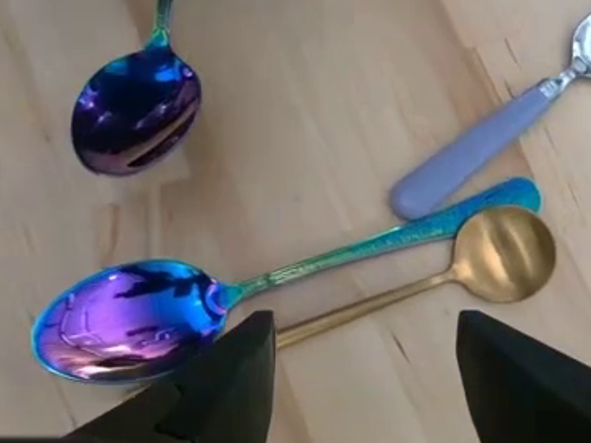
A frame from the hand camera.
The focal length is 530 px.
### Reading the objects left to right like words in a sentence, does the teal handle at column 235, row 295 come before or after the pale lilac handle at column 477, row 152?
before

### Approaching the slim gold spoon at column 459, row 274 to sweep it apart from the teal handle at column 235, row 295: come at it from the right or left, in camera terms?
left

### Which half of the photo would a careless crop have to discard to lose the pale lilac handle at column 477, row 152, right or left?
right

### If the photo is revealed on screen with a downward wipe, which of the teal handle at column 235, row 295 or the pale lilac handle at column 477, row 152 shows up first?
the pale lilac handle

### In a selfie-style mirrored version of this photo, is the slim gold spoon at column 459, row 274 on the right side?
no

